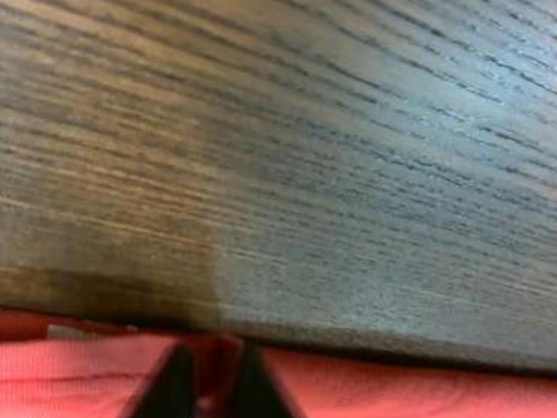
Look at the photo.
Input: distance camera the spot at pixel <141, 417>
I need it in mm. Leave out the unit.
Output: 64
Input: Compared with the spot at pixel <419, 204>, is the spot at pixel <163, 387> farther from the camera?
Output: No.
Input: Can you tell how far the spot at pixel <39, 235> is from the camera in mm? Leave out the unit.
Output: 86
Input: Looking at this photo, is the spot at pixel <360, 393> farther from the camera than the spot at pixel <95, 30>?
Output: Yes.
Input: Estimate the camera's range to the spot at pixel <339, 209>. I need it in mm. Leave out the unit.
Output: 104
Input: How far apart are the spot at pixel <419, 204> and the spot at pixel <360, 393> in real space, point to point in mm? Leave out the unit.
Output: 51
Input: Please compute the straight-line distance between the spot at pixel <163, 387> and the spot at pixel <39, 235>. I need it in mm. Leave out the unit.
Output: 37
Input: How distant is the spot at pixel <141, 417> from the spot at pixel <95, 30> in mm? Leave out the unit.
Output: 57
